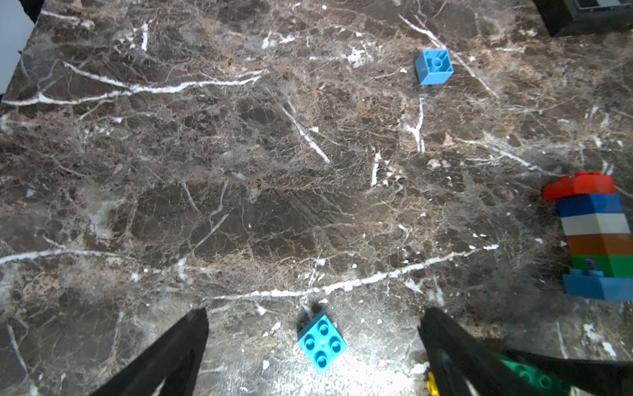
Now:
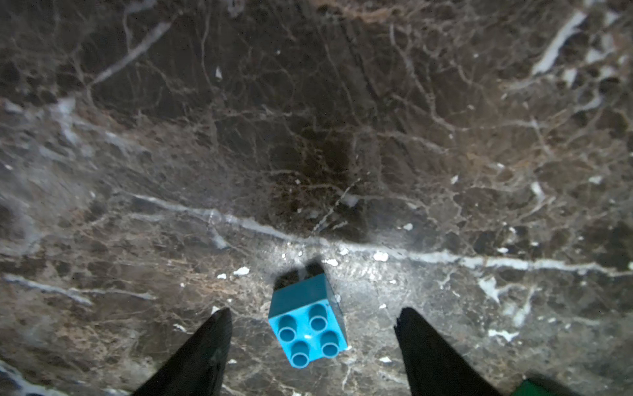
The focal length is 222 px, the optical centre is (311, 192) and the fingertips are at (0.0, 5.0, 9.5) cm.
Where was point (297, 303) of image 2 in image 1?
[311, 325]
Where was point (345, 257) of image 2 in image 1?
[330, 295]
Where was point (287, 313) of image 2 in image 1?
[307, 332]
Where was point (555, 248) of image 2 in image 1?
[429, 251]
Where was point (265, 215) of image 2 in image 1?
[282, 285]
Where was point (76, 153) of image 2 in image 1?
[184, 284]
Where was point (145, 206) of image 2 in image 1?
[219, 302]
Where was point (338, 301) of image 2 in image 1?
[336, 327]
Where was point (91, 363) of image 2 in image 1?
out of view
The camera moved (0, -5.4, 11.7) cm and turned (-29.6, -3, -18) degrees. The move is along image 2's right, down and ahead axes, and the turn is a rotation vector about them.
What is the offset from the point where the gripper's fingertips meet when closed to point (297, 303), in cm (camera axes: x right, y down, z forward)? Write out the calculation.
In image 1: (311, 325)
Lens distortion: small
With the camera's turn undone = (311, 325) rotated by (29.6, 3, 18) degrees = (303, 195)
Disparity in y = 195 - 303 = -108 px
Pixels from centre = 195 - 192 = 3 px
Depth = (focal length × move down - pixels from centre × move ahead) / disparity = (222 × (-5.4) - 3 × 11.7) / (-108) = (-1198.8 - 35.1) / (-108) = -1233.9 / (-108) = 11.4 cm
Right of the camera ≈ -0.7 cm
Down from the camera ≈ 5.4 cm
Offset = (right, down, depth) - fingertips = (-0.7, 5.4, 11.4) - (0.0, 5.0, 9.5) = (-0.7, 0.4, 1.9) cm
Between the fingers? no
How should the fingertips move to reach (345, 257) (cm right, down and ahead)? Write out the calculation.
In image 1: (330, 295)
Lens distortion: small, but non-square pixels can throw off triangulation
Estimated depth ≈ 12.1 cm
Right of the camera ≈ 1.9 cm
Down from the camera ≈ 3.3 cm
Offset = (right, down, depth) - fingertips = (1.9, 3.3, 12.1) - (0.0, 5.0, 9.5) = (1.9, -1.7, 2.6) cm
Between the fingers? no
